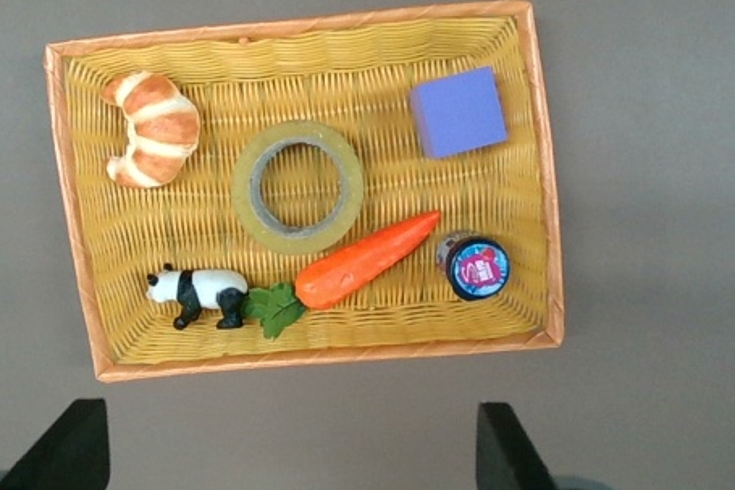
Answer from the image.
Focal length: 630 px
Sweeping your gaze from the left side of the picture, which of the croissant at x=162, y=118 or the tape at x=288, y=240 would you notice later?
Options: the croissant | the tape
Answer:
the tape
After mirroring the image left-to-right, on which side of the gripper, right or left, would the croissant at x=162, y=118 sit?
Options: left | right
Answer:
right
